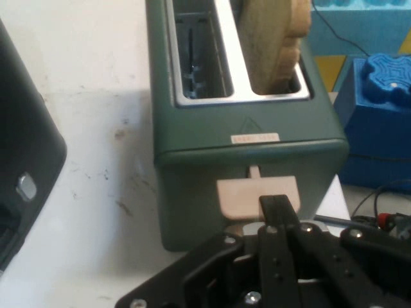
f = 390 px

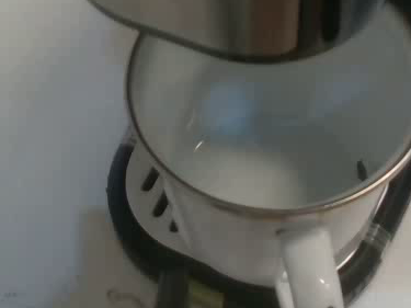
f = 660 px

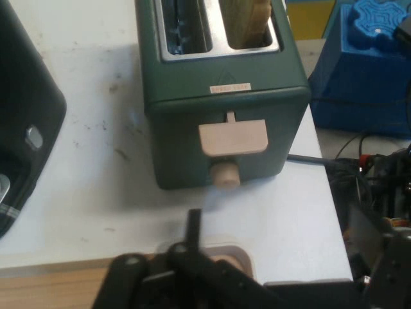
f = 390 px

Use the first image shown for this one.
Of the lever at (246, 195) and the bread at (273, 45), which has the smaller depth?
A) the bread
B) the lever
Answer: B
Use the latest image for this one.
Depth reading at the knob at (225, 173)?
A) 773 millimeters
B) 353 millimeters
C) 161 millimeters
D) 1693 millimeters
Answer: B
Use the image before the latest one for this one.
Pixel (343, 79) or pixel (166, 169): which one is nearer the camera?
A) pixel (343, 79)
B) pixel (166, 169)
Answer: B
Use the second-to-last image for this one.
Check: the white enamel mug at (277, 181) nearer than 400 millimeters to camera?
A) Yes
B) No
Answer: A
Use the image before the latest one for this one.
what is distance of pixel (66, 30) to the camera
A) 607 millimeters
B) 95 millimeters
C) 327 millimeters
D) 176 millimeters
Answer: C
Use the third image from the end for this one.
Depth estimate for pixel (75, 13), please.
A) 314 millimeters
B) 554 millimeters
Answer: B
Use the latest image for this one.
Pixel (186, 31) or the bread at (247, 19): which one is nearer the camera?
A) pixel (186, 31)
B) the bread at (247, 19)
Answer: B
